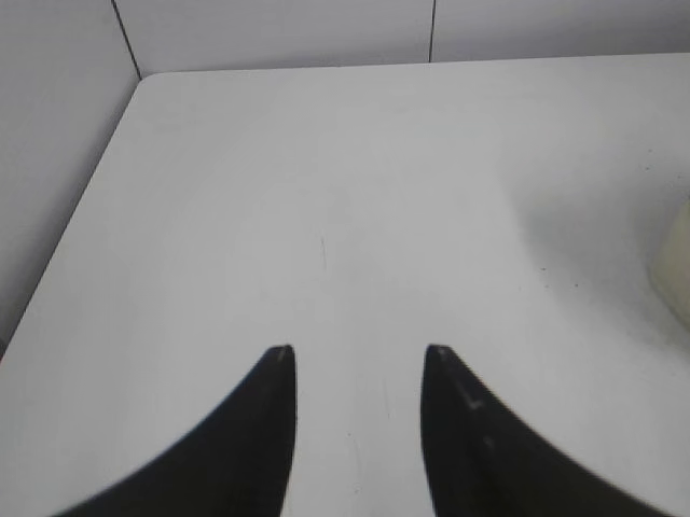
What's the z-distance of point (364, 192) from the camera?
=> Approx. 530 mm.
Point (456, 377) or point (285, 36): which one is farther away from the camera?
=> Point (285, 36).
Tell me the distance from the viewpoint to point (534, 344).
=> Approx. 404 mm.
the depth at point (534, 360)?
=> Approx. 394 mm.
